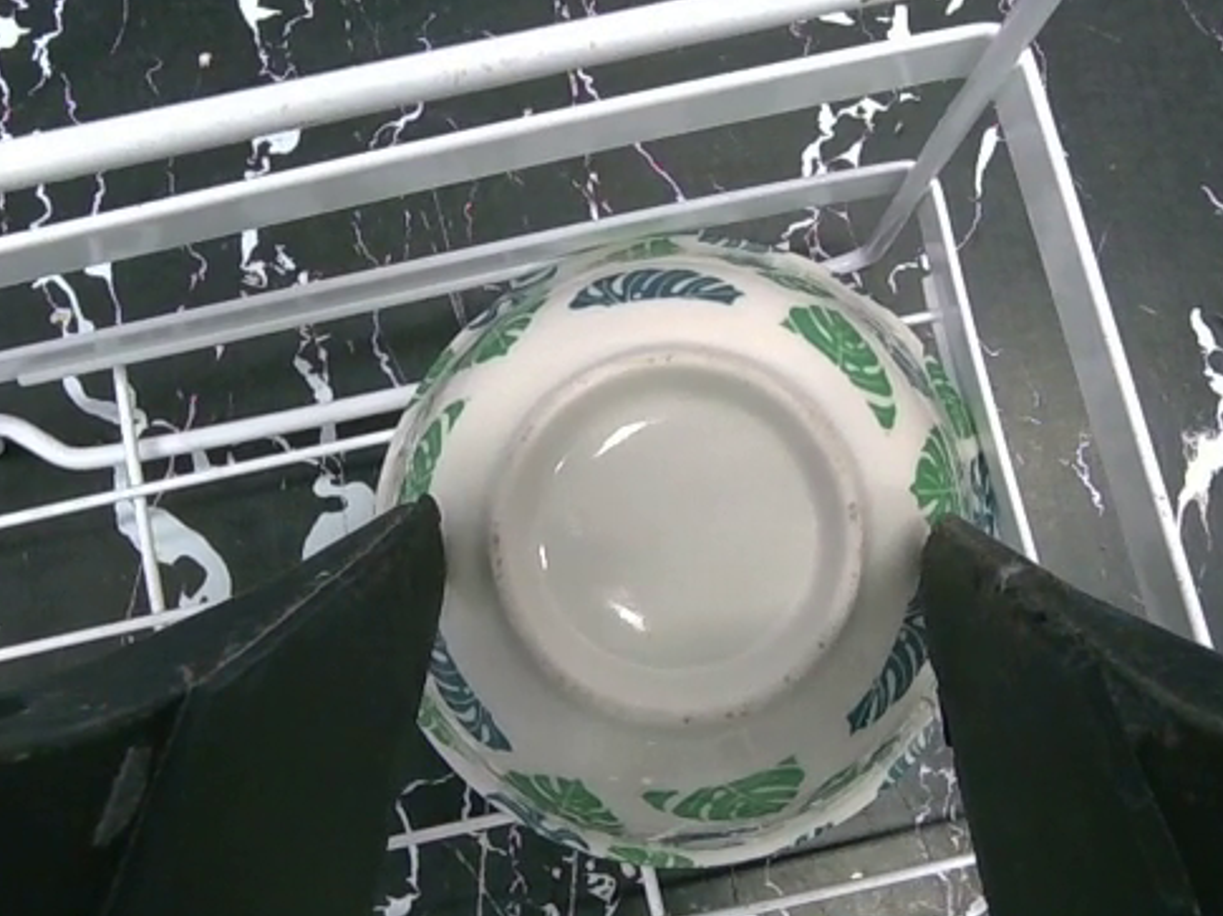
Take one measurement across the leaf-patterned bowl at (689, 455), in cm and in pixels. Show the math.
Real span ≈ 10.1 cm
Edge pixels: (580, 845), (763, 250)
Apparent span = √((763 - 580)² + (845 - 250)²) = 623 px
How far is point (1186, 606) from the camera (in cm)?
13.1
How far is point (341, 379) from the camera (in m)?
0.245
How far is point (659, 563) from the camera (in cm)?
14.1
